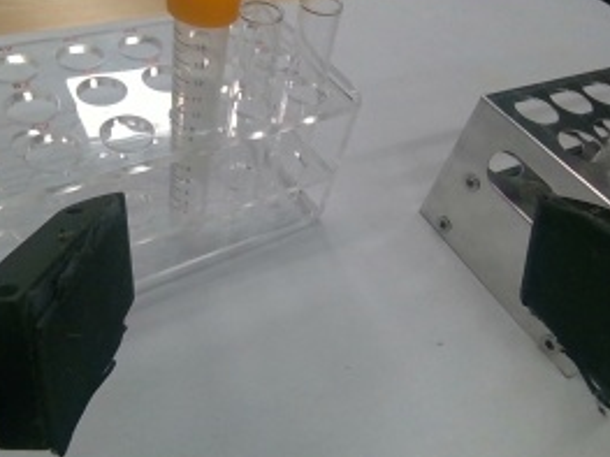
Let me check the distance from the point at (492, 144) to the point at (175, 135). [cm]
Somewhere around 13.2cm.

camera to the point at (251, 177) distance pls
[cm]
It's roughly 20.5cm from the lens.

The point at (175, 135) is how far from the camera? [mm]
The camera is 168mm from the point at (175, 135).

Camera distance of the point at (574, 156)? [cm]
19.6cm from the camera.

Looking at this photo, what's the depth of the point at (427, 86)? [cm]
Around 35.1cm.

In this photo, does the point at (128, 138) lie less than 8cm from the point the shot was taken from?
No

